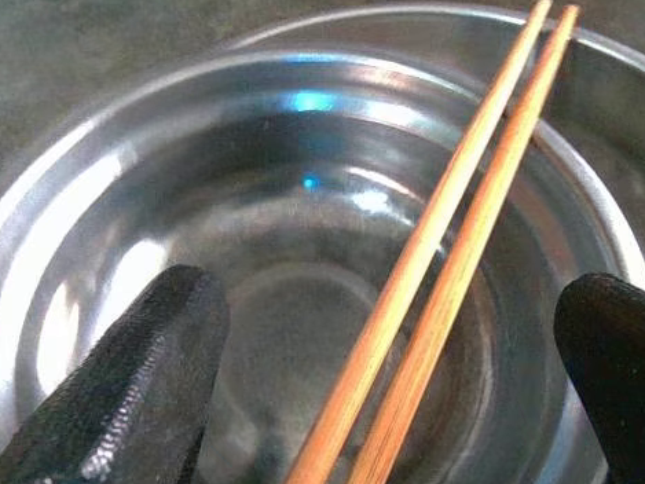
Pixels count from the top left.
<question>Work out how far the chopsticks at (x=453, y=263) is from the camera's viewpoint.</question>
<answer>4.5 in</answer>
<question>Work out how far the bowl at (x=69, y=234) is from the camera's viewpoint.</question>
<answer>5.5 in</answer>
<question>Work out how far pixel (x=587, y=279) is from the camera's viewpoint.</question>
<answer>3.7 in</answer>
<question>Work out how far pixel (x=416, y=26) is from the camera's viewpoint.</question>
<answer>7.7 in</answer>
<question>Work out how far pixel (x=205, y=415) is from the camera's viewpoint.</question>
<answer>3.5 in</answer>
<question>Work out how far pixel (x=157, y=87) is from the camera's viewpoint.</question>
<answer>5.8 in</answer>
